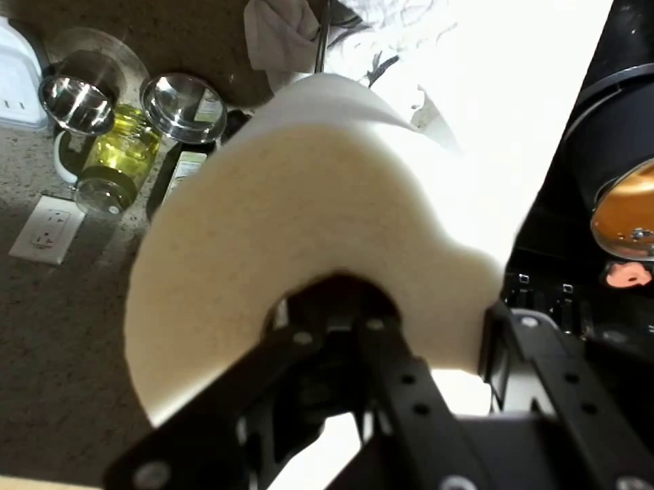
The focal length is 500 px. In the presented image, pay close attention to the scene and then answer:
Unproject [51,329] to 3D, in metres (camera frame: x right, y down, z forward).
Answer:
(-0.358, 0.110, 0.652)

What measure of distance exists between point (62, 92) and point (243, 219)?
71.3cm

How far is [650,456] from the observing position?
75 mm

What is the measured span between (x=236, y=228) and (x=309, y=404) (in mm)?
47

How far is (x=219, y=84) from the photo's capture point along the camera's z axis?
0.760 meters

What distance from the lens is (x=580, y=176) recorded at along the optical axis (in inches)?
27.51

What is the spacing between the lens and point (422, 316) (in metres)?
0.141

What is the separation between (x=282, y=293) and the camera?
13.5cm

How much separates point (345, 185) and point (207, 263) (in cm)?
4.1

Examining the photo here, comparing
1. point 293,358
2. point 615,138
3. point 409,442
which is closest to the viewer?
point 409,442

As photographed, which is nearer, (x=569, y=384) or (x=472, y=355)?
(x=569, y=384)

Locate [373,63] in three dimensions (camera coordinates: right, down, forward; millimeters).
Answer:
(63, -247, 681)

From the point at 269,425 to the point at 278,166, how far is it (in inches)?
2.37

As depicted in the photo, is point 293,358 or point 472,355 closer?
point 293,358

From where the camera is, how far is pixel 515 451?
87mm

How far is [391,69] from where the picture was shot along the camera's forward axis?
2.237 ft

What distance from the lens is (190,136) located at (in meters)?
0.811

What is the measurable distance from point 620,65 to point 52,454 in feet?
2.765

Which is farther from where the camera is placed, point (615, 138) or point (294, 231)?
point (615, 138)

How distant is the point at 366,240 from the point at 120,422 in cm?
58.6

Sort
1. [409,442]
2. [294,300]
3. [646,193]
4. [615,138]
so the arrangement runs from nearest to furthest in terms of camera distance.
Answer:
[409,442], [294,300], [615,138], [646,193]

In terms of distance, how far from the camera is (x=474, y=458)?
7.5cm

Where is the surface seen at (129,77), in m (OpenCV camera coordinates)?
(-0.301, -0.254, 0.762)
